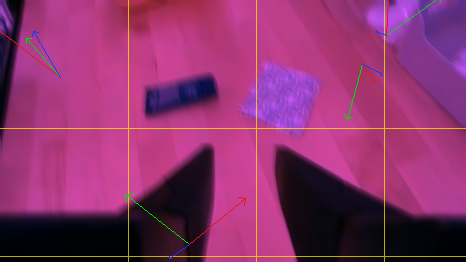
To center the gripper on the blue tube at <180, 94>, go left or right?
Left
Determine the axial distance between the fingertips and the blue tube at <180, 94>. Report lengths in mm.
249 millimeters
